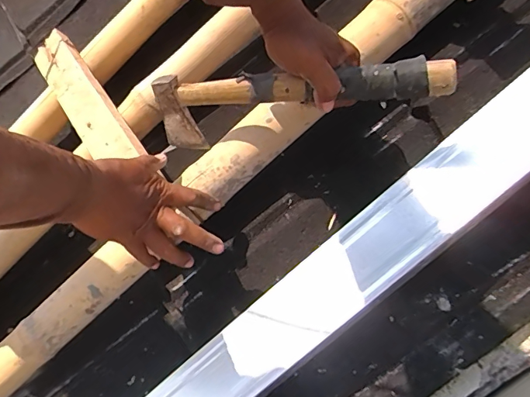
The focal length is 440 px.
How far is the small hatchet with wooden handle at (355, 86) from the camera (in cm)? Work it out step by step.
Endpoints: (161, 113), (457, 88)
Physical size ≈ 31.3 cm
Apparent size = √((457 - 161)² + (113 - 88)²) = 297 px
Depth = focal length · physical size / apparent size = 440 · 31.3 / 297 = 46.4 cm
